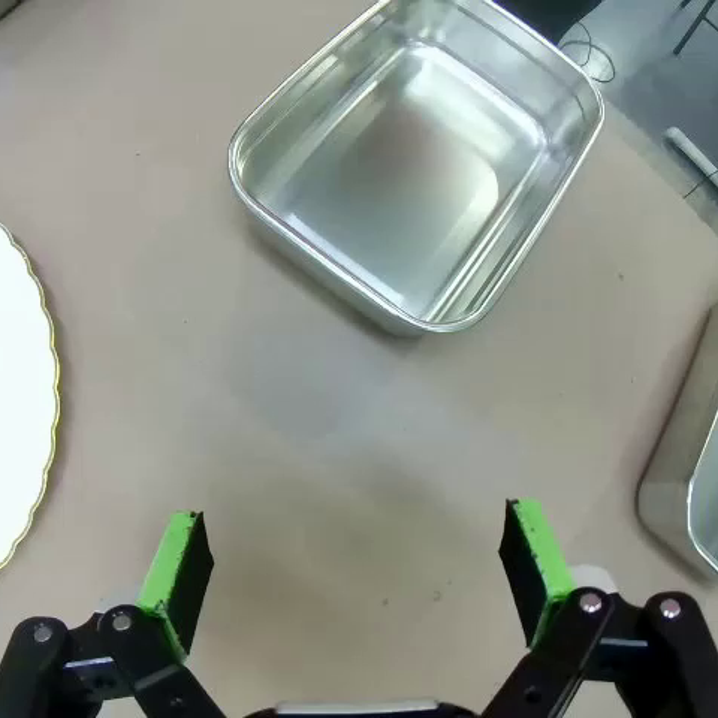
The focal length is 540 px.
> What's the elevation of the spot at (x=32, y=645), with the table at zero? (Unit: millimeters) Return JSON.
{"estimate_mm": 150}
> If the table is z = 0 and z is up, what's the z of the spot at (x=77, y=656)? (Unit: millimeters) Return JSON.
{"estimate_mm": 147}
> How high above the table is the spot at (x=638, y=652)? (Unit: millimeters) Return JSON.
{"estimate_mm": 167}
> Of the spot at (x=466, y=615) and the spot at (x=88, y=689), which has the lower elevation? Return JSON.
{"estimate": "spot at (x=466, y=615)"}
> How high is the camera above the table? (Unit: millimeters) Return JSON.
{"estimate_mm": 252}
